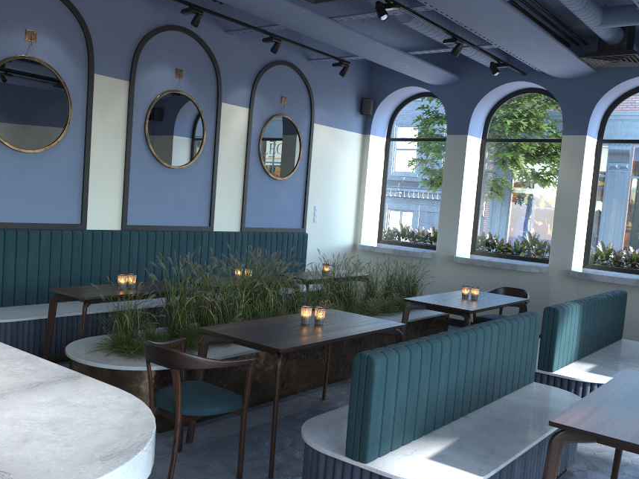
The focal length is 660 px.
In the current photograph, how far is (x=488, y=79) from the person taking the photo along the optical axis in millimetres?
9041

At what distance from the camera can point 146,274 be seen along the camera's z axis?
7090 millimetres

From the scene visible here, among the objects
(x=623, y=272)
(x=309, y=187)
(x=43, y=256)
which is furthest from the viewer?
(x=309, y=187)

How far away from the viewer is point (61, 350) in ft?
19.1

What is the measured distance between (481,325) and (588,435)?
1.28 metres

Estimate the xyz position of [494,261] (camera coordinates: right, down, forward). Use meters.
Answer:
(2.29, 0.29, 8.67)

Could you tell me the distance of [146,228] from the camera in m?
7.09

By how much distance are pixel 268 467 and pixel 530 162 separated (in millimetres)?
6623

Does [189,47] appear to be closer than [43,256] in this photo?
No

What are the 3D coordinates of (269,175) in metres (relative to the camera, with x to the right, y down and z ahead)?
(-0.65, -0.84, 8.58)

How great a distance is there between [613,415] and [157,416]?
2.76 metres

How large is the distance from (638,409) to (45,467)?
2.83m

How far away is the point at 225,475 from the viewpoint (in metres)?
3.78

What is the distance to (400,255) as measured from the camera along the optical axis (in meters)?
9.87

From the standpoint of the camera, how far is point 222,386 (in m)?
4.74

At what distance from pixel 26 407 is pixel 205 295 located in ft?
11.9

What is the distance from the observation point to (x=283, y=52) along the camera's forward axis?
8590 millimetres

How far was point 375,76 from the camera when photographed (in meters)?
10.1

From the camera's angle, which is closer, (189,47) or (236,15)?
(189,47)

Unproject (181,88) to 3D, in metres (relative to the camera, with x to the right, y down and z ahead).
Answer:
(-1.53, -1.67, 7.33)

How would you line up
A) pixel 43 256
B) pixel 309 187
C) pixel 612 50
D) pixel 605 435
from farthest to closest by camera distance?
pixel 309 187 > pixel 612 50 > pixel 43 256 > pixel 605 435

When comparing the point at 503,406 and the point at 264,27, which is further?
the point at 264,27

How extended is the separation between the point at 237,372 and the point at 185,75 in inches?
152
